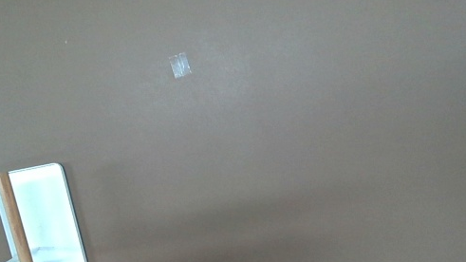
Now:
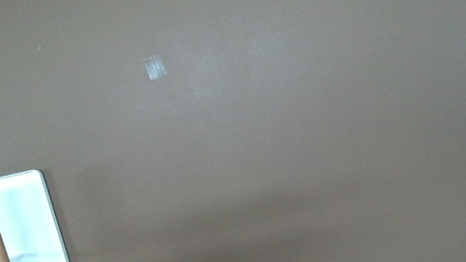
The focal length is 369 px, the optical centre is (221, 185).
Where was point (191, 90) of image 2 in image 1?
[215, 90]
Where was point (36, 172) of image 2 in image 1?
[57, 165]
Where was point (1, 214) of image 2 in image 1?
[20, 206]
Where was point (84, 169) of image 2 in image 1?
[105, 164]
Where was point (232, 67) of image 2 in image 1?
[256, 68]
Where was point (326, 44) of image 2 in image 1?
[352, 48]
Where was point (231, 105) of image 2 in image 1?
[254, 106]
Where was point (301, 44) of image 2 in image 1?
[326, 47]
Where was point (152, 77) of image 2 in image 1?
[177, 75]
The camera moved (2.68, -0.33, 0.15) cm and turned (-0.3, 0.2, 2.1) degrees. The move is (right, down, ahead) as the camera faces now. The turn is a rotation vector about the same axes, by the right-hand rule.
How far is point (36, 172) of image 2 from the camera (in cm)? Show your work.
Same point in image 1: (57, 165)
Lens distortion: small
Corrected for the turn = (57, 165) rotated by (0.3, -0.2, -2.1) degrees = (55, 169)
Disparity in x = 55 − 36 = 19 px
Pixels from centre = 55 − 221 = -166 px
Depth = (focal length × move right − pixels from centre × move ahead) / disparity = (369 × 2.68 − (-166) × 0.15) / 19 = (988.92 − (-24.9)) / 19 = 1013.82 / 19 = 53.4 cm
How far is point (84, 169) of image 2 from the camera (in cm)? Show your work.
Same point in image 1: (105, 164)
Lens distortion: small
Corrected for the turn = (105, 164) rotated by (0.3, -0.2, -2.1) degrees = (103, 166)
Disparity in x = 103 − 84 = 19 px
Pixels from centre = 103 − 221 = -118 px
Depth = (focal length × move right − pixels from centre × move ahead) / disparity = (369 × 2.68 − (-118) × 0.15) / 19 = (988.92 − (-17.7)) / 19 = 1006.62 / 19 = 53.0 cm
